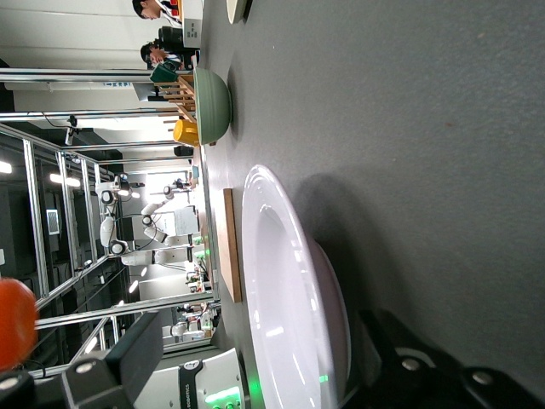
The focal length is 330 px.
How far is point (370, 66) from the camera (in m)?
0.147
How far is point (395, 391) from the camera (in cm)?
9.2
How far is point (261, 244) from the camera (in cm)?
29.7
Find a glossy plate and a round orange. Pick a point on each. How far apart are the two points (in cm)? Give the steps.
Glossy plate: pixel (295, 306), depth: about 27.0 cm
Round orange: pixel (18, 300), depth: about 17.3 cm
Gap in the image plane: about 15.7 cm
Depth gap = 27.0 - 17.3 = 9.7 cm
Straight-line distance = sqrt(gap in the image plane^2 + depth gap^2) = sqrt(15.7^2 + 9.7^2) = 18.5 cm
